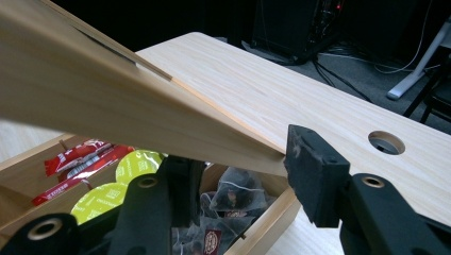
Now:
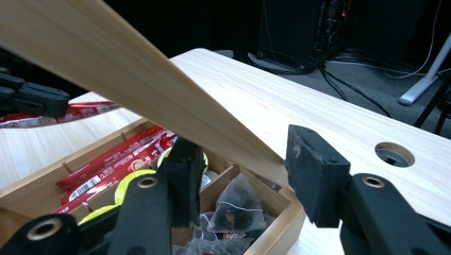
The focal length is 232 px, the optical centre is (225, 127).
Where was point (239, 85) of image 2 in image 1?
[237, 71]
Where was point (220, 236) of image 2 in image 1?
[222, 214]
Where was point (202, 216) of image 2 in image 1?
[204, 195]
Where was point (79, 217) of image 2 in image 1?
[79, 195]
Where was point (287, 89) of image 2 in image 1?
[284, 77]
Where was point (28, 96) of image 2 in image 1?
moved
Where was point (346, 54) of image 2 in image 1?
[338, 47]
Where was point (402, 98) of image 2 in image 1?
[390, 92]
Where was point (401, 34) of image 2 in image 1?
[393, 29]
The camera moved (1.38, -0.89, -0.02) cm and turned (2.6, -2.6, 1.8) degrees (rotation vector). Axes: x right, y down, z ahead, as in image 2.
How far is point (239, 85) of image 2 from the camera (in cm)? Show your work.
In image 1: (237, 71)
Lens distortion: small
Without the rotation = (237, 71) rotated by (-2.6, 2.6, -1.8) degrees = (246, 81)
Shift in x = 246 - 239 = 7 px, too small to triangulate
Depth ≈ 50.9 cm
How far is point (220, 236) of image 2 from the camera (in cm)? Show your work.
In image 1: (222, 214)
Lens distortion: small
Without the rotation = (222, 214) rotated by (-2.6, 2.6, -1.8) degrees = (236, 226)
Shift in x = 236 - 220 = 16 px
Pixels from centre = 236 - 225 = 11 px
Depth = (focal length * move right - pixels from centre * move ahead) / shift = (232 * 1.38 - 11 * (-0.02)) / 16 = (320.16 - (-0.22)) / 16 = 320.38 / 16 = 20.0 cm
